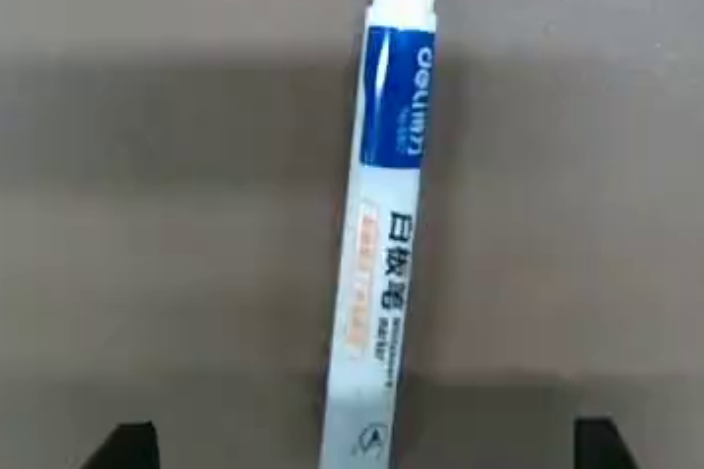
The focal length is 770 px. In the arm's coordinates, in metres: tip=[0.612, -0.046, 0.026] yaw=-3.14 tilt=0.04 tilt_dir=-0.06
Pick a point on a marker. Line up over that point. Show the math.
Marker: at (383, 221)
Where the gripper would land: (376, 412)
Gap right in the image ≈ 0.002 m
Gap up in the image ≈ 0.042 m
Image right, in the arm's axes = (cos(yaw), sin(yaw)) = (cos(-3.14), sin(-3.14)) = (-1.000, -0.002)
Image up, in the arm's axes = (-sin(yaw), cos(yaw)) = (0.002, -1.000)
Move = gap right × image right + gap up × image up = 0.002 × (-1.000, -0.002) + 0.042 × (0.002, -1.000) = (-0.002, -0.042) m
Target = tip + move = (0.612, -0.046) + (-0.002, -0.042) = (0.610, -0.088) m
Length of the move = √((-0.002)² + (-0.042)²) = 0.042 m
Lined up before moving (within 0.02 m)? 0.042 ≥ 0.02, so no
